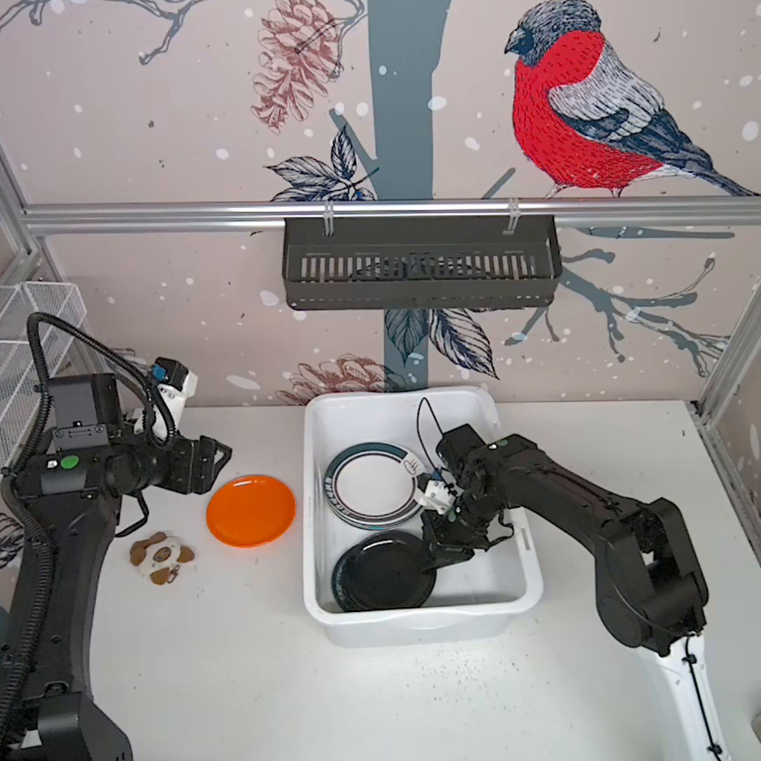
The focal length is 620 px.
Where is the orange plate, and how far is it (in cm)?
(254, 513), 105.7 cm
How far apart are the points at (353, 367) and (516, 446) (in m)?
0.510
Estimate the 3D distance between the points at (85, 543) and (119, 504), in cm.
7.9
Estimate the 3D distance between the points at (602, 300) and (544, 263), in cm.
20.8
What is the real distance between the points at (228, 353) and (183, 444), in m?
0.514
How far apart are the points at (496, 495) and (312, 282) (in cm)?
43.6
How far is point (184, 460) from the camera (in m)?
0.709
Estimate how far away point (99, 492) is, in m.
0.541
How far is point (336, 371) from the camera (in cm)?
121.8
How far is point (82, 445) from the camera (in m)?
0.601
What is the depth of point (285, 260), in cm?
88.5
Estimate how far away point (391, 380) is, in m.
1.237
